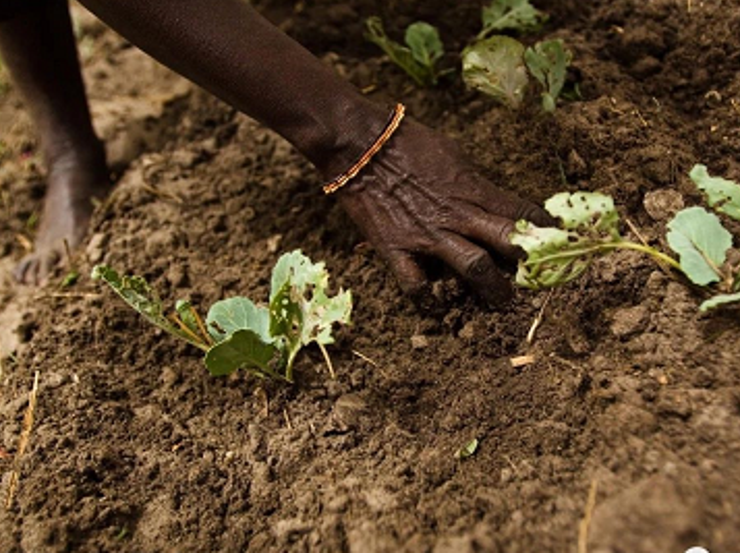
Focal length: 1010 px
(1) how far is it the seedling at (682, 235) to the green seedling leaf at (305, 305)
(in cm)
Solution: 20.5
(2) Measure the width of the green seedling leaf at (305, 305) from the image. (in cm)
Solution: 4.4
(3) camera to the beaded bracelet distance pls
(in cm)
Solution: 58.8
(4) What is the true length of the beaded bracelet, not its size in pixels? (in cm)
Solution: 6.8
